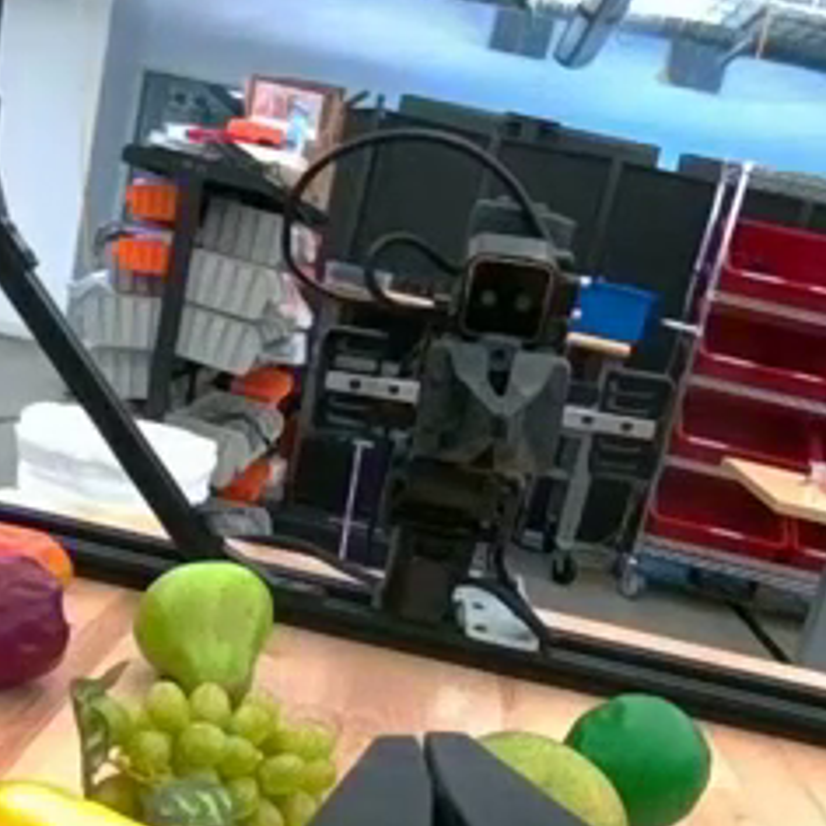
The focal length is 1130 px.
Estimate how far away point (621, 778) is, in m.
0.534
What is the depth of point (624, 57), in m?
4.879
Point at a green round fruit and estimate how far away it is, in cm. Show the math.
Pixel: (638, 736)
Edges: (610, 701), (686, 815)
Apparent span = √((686 − 610)² + (815 − 701)²) = 137 px
True span ≈ 6.4 cm
Depth = focal length × true span ÷ apparent span = 1130 × 6.4 ÷ 137 = 52.8 cm
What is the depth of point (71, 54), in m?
4.929
